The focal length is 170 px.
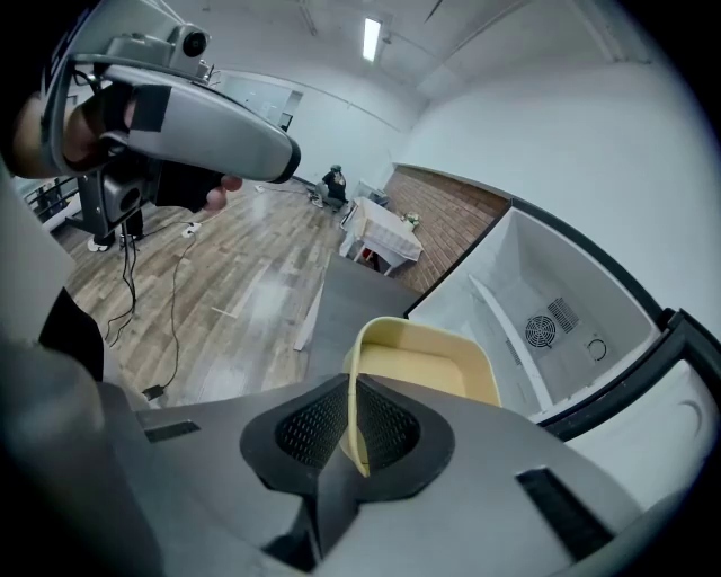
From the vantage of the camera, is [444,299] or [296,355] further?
[296,355]

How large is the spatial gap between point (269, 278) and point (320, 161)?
11.179 ft

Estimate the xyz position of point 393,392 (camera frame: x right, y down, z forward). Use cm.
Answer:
(1.9, 5.7, 8.5)

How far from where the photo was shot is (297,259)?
174.7 centimetres

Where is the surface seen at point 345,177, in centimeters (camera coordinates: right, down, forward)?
(-32.3, -261.6, 351.0)

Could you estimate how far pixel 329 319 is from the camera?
1.461 feet

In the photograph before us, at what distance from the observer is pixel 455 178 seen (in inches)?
50.79

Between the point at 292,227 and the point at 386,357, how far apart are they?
237.4cm

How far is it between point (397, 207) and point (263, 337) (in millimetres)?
2486

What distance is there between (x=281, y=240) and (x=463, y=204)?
1.885m

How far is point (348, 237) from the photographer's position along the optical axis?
4.675 feet

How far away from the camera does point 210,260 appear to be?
1.156 m

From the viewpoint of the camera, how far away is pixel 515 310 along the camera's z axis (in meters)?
0.397

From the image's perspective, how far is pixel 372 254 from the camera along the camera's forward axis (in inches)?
94.92

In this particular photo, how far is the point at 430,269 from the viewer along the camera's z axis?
4.398 ft

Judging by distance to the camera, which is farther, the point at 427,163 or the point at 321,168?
the point at 321,168

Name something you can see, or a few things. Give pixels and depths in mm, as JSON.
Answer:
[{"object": "container", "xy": [435, 365], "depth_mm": 160}]

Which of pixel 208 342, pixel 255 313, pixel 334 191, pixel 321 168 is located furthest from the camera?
pixel 321 168
